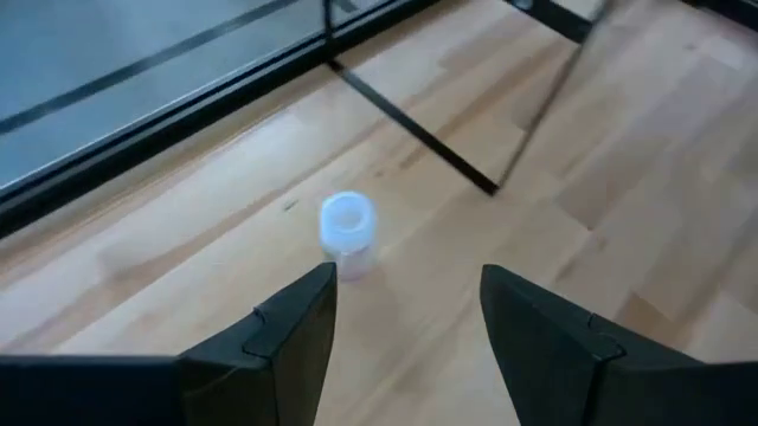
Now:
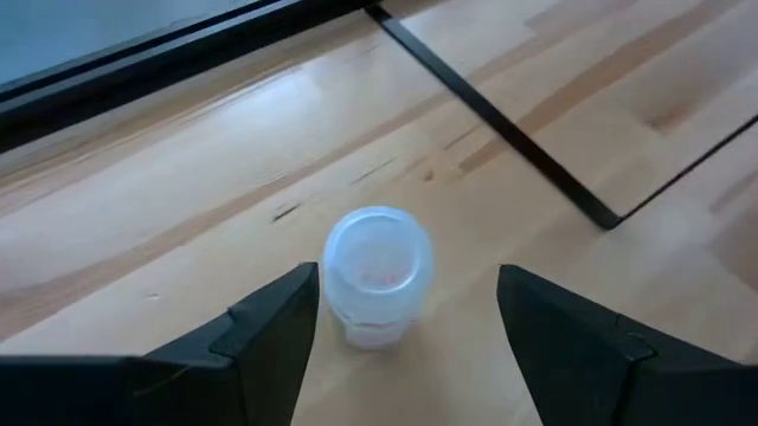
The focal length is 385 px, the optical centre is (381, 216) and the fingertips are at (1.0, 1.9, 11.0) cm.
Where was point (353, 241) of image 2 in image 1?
[331, 211]
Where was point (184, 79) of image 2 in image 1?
[213, 123]
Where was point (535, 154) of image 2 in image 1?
[446, 153]
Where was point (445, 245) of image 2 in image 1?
[393, 215]
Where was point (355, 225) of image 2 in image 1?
[332, 203]
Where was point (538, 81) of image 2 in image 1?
[448, 103]
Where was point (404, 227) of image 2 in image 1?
[360, 201]
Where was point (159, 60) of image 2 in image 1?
[206, 108]
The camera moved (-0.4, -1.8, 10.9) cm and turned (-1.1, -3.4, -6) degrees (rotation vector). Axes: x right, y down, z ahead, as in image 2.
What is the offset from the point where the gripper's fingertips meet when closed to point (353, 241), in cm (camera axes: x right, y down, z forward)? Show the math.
In image 1: (331, 211)
Lens distortion: small
Without the rotation = (331, 211) rotated by (1.1, 3.4, 6) degrees = (355, 200)
Disparity in y = 200 - 241 = -41 px
Pixels from centre = 200 - 216 = -16 px
Depth = (focal length * move down - pixels from centre * move ahead) / disparity = (385 * (-1.8) - (-16) * 10.9) / (-41) = (-693 - (-174.4)) / (-41) = -518.6 / (-41) = 12.6 cm
Right of the camera = (x - centre x) * depth / focal length = (353 - 381) * 12.6 / 385 = -0.9 cm
Down from the camera = (y - centre y) * depth / focal length = (241 - 216) * 12.6 / 385 = 0.8 cm
From the fingertips = (right, down, depth) - fingertips = (-0.9, 0.8, 12.6) - (1.0, 1.9, 11.0) = (-1.9, -1.1, 1.6) cm
Between the fingers? no
